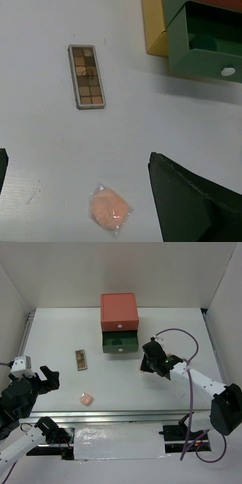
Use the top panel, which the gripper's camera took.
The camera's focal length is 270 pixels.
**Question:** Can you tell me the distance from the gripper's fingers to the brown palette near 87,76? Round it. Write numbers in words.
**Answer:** Thirty-five centimetres.

